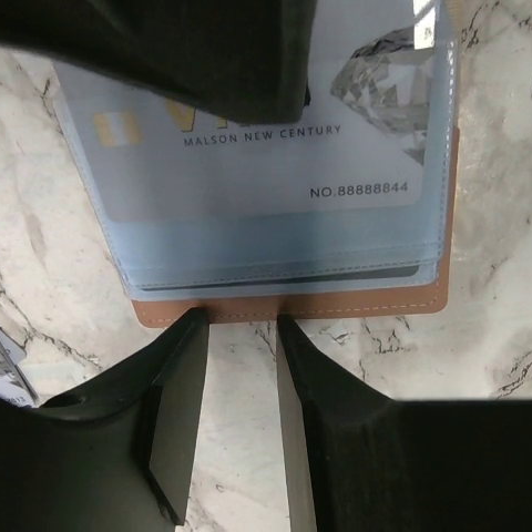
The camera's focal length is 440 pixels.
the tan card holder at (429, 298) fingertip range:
2.5 inches
